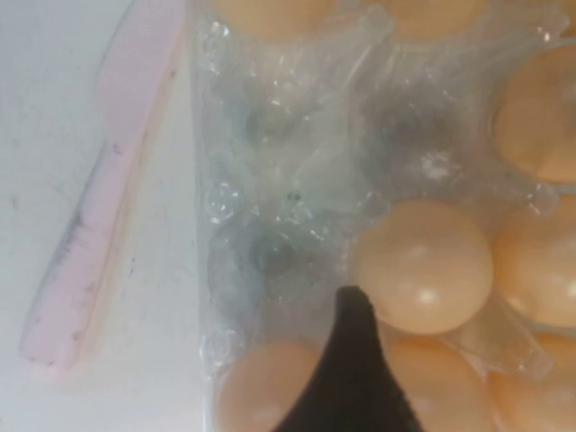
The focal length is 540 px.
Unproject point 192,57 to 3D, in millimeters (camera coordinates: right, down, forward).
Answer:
(-32, -61, 200)

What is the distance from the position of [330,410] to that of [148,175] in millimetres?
156

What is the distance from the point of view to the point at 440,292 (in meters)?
0.163

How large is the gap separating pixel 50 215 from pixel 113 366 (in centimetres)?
6.4

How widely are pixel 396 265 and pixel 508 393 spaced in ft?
0.187

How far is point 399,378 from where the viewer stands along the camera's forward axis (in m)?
0.173

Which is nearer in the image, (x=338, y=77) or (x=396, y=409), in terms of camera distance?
(x=396, y=409)

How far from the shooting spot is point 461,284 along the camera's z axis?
0.530ft

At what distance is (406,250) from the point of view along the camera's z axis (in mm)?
166

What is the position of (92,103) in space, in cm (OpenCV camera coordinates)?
(-7.0, -4.4, 20.3)

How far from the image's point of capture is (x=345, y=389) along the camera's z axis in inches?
2.91

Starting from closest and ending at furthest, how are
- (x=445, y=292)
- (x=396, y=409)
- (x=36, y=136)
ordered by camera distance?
(x=396, y=409) → (x=445, y=292) → (x=36, y=136)

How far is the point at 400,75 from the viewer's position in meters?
0.194

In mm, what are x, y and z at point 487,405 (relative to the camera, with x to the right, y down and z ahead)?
(65, 58, 173)

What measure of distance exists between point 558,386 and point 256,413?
94mm

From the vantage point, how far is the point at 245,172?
206 millimetres

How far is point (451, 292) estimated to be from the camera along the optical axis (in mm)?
162

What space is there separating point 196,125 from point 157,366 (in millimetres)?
96

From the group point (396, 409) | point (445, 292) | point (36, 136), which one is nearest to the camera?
point (396, 409)

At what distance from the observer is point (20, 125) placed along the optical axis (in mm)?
205

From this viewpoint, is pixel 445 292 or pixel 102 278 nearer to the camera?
pixel 445 292

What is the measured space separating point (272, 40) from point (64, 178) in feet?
0.318
